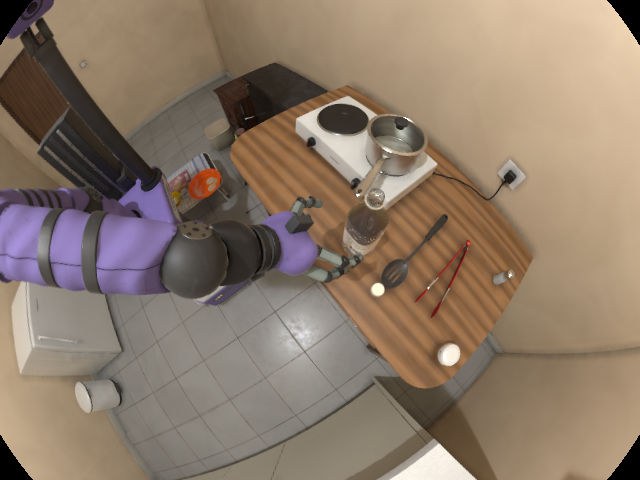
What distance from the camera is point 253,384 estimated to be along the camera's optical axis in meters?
1.131

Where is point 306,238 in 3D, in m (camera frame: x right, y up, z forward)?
(-0.017, 0.002, 0.291)

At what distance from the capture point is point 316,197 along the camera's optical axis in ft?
2.290

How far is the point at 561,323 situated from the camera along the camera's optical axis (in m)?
0.545

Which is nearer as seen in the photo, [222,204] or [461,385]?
[461,385]

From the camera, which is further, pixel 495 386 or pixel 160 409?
pixel 160 409

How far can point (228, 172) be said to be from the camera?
5.511 ft

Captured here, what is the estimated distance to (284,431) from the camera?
1014 millimetres

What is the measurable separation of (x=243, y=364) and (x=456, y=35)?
1813 mm

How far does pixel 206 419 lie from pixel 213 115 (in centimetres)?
274.0

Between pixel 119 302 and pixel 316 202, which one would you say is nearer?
pixel 316 202

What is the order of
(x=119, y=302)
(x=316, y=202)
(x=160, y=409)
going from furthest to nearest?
1. (x=119, y=302)
2. (x=160, y=409)
3. (x=316, y=202)

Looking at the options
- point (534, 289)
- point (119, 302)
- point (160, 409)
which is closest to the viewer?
point (534, 289)

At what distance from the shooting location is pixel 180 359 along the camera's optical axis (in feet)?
3.844

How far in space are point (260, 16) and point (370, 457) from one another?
7.667 feet

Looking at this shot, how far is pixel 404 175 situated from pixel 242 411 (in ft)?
4.994

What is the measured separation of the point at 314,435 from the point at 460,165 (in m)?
1.365

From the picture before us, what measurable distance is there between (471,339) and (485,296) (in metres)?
0.144

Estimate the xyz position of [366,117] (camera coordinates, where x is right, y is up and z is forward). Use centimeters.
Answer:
(16.7, 44.1, 71.8)

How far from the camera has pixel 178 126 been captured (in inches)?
78.16

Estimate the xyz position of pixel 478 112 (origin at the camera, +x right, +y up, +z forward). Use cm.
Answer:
(52.1, 41.9, 52.9)

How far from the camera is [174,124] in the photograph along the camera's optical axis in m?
2.010

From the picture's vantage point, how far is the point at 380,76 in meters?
0.766
